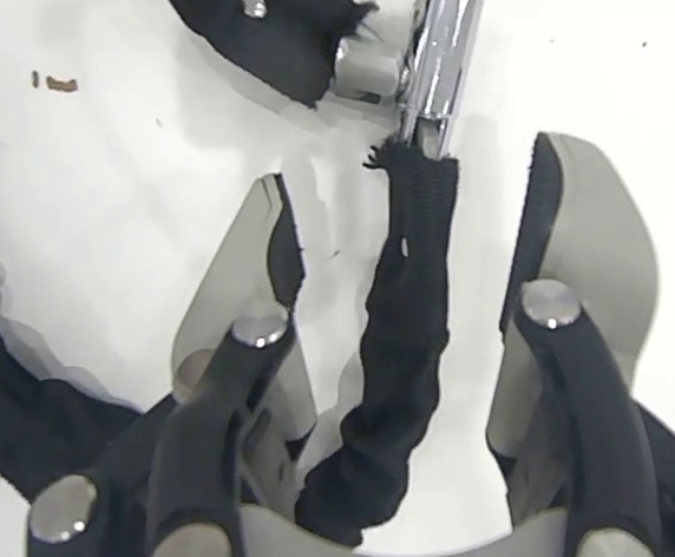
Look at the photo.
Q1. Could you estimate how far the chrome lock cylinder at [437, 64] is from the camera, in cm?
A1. 14.6cm

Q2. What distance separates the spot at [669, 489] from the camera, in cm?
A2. 7.3cm

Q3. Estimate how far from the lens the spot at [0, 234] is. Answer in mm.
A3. 173mm

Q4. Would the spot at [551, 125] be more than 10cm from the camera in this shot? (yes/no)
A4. yes

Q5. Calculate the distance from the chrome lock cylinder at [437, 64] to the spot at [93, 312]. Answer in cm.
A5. 12.3cm

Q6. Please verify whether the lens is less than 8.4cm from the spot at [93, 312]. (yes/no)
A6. no

